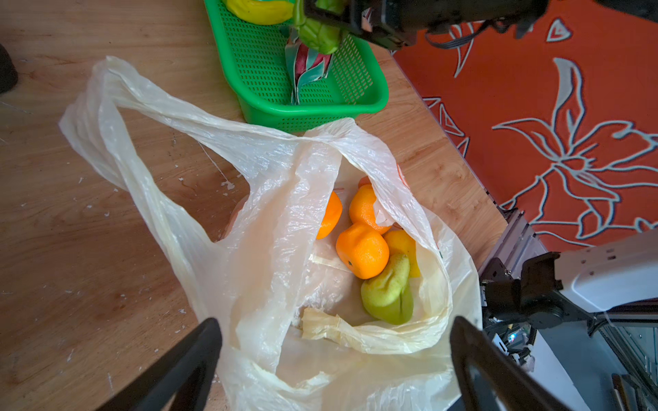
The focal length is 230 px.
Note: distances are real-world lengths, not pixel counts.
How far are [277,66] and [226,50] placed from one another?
0.17 metres

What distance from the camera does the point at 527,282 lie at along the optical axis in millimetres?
356

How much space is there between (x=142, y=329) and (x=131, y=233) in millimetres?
97

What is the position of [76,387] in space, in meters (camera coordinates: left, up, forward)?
(0.225, -0.155, 0.201)

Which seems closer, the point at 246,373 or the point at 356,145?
the point at 246,373

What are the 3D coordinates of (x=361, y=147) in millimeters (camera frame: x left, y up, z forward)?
(-26, 45, 223)

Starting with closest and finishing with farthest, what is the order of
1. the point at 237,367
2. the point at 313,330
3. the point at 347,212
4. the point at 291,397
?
the point at 237,367
the point at 291,397
the point at 313,330
the point at 347,212

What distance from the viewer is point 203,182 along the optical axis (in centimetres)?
30.9

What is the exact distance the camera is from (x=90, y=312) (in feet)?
0.72

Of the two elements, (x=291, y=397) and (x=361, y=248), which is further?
(x=361, y=248)

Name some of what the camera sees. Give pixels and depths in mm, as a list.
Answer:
- plastic bag (270, 231): 198 mm

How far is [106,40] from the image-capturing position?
12.76 inches

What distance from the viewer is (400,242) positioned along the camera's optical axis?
0.33 meters

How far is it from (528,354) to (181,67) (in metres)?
0.77

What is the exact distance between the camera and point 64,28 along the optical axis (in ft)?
1.01

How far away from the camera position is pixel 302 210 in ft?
0.68

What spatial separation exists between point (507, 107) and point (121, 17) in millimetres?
782

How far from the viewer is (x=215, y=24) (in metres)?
0.29
